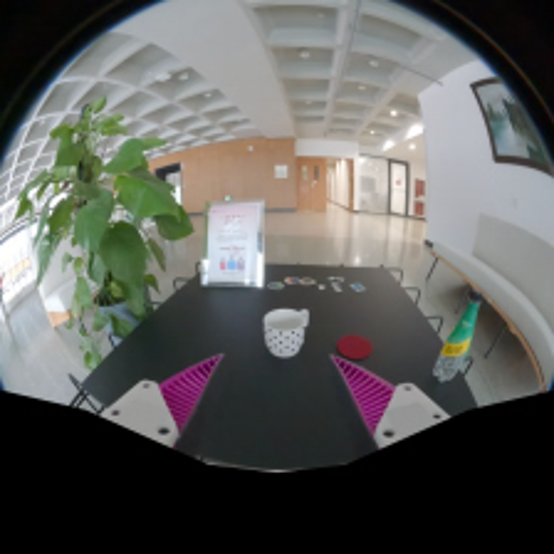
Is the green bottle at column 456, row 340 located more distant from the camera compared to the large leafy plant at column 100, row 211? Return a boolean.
false
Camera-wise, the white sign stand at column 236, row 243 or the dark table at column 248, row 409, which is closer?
the dark table
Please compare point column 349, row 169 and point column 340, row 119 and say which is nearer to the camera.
point column 340, row 119
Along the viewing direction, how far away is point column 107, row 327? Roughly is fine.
24 in
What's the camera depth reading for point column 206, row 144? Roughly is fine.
253 in
